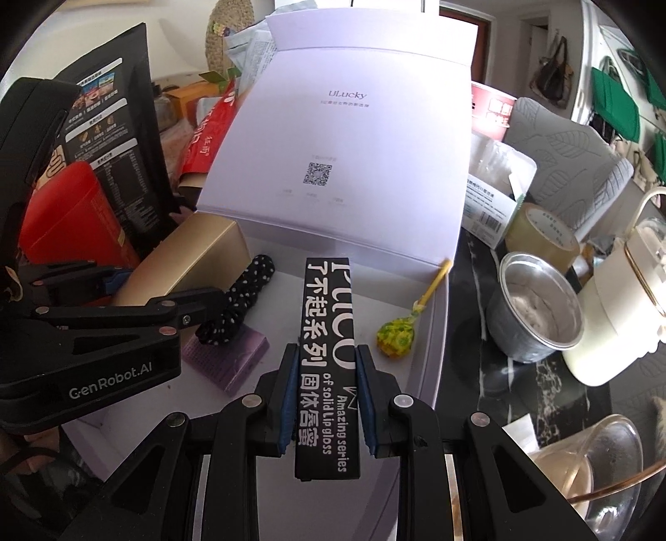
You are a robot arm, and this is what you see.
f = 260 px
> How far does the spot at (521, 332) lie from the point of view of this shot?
14.3 centimeters
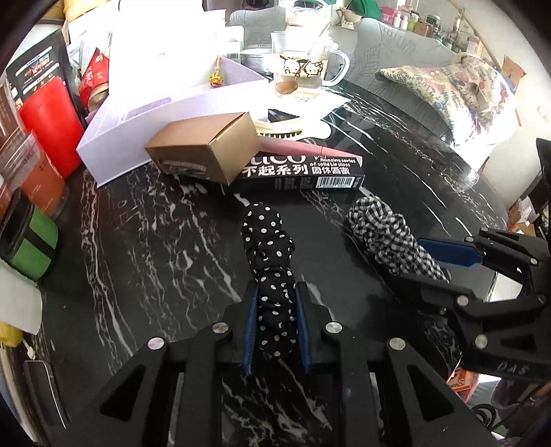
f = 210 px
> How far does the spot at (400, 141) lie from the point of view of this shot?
23.4 centimeters
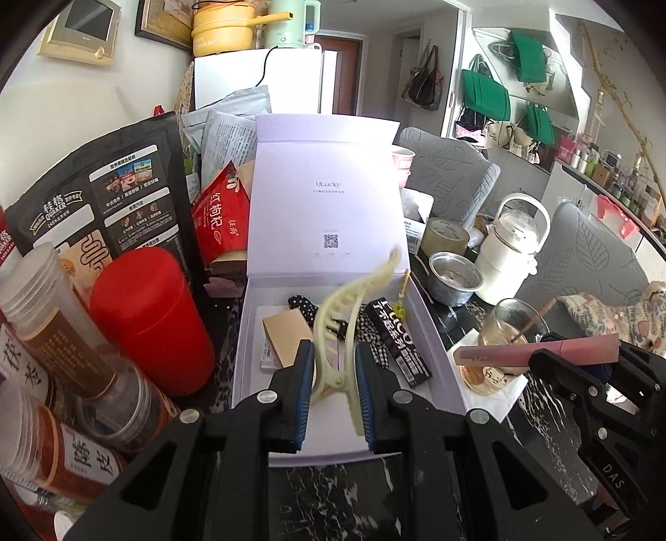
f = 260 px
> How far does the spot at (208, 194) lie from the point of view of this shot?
36.2 centimeters
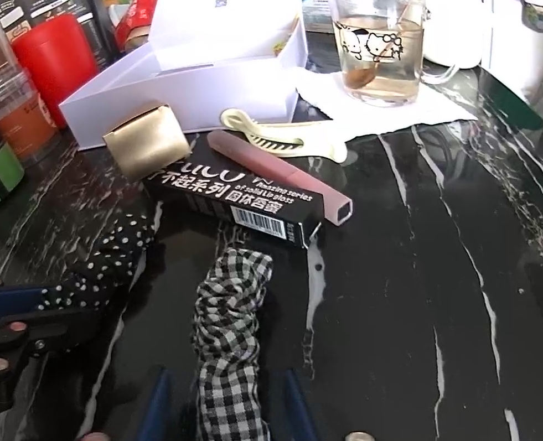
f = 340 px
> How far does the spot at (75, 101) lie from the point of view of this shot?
27.9 centimeters
